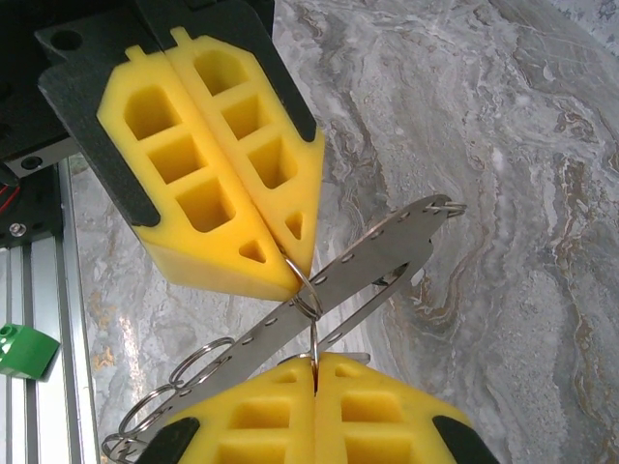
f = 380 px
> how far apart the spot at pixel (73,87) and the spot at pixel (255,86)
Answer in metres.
0.038 metres
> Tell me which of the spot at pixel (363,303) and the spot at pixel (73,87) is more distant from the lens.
the spot at pixel (363,303)
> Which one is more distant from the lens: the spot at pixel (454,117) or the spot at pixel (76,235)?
the spot at pixel (454,117)
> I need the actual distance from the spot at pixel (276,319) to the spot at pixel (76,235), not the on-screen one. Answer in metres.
0.346 metres
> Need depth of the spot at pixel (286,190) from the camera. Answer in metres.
0.091 metres
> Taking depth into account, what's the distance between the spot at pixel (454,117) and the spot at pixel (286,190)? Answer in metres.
0.426 metres
